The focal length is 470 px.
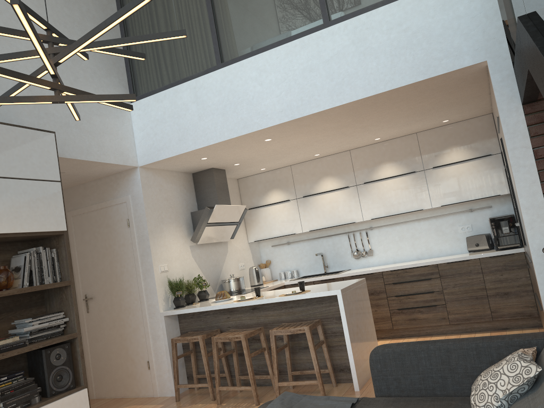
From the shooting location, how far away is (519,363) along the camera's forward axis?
1.99 meters

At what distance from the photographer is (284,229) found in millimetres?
6547

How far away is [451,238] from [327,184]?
1.70 m

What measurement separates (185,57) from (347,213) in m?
2.81

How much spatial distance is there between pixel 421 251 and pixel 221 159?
2.80 meters

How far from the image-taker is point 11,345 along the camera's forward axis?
3106 millimetres

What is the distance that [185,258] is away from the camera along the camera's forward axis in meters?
5.43

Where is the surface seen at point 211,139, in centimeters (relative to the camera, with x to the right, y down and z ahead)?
(-59, -63, 462)

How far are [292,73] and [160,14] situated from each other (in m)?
1.77

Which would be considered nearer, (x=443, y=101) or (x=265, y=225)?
(x=443, y=101)

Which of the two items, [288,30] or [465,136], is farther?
[465,136]

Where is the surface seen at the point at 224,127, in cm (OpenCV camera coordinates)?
(-45, -74, 456)

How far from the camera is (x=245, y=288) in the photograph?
625cm

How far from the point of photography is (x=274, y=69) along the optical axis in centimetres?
433

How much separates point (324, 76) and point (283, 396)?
2682 millimetres

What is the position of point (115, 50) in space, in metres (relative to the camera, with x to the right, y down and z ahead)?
(-0.69, -0.68, 2.08)

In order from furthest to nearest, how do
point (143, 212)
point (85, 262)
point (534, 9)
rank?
1. point (85, 262)
2. point (143, 212)
3. point (534, 9)

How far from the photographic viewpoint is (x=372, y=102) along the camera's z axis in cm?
412

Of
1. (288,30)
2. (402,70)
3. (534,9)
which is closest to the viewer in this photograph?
(534,9)

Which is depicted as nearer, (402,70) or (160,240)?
(402,70)

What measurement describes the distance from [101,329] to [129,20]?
11.2 feet

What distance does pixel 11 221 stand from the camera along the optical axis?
10.6ft

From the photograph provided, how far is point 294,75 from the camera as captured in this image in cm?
424
